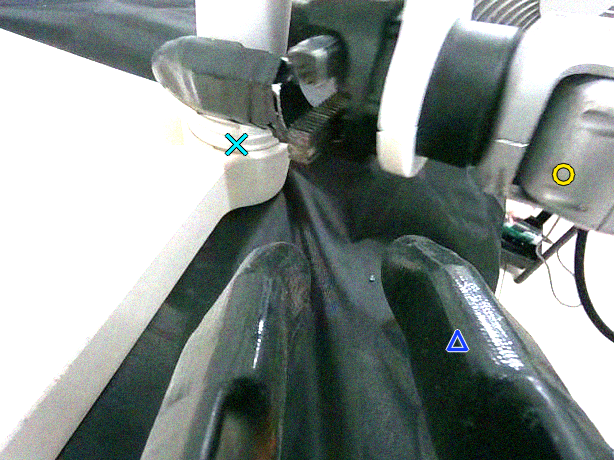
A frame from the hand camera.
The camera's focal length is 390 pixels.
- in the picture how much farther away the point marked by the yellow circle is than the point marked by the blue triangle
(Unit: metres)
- 0.040 meters
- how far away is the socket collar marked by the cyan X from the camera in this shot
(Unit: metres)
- 0.188 meters
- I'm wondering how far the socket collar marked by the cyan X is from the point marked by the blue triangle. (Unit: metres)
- 0.151 meters
